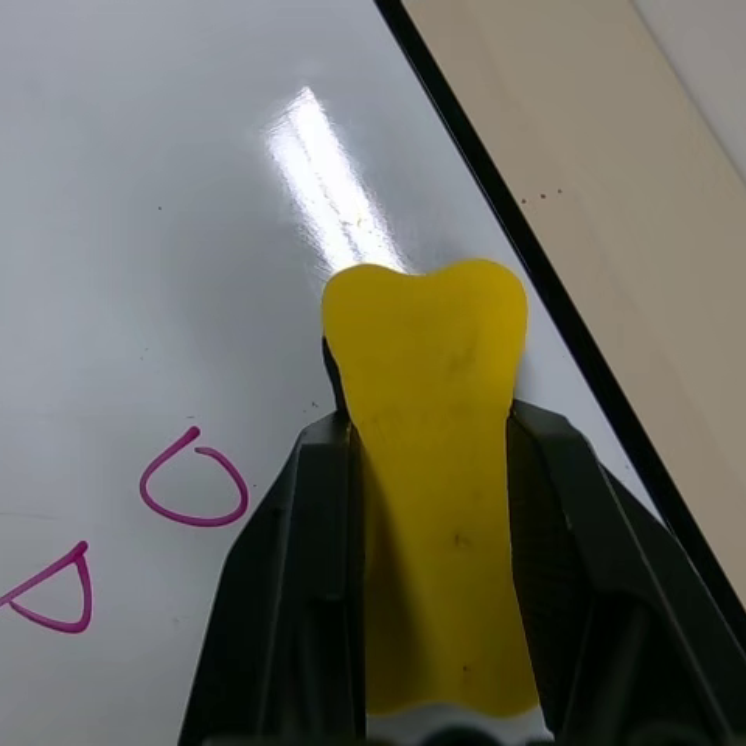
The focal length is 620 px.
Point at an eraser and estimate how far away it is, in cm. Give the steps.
Position in the image: (429, 468)
Endpoints: (424, 275), (436, 702)
Size in the image = sqrt((436 - 424)^2 + (702 - 275)^2) = 427 px
Physical size: about 6.4 cm
Distance = focal length * physical size / size in the image = 620 * 6.4 / 427 = 9.3 cm
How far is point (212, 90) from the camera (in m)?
0.13
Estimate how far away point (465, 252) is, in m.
0.12
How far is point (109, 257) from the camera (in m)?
0.13
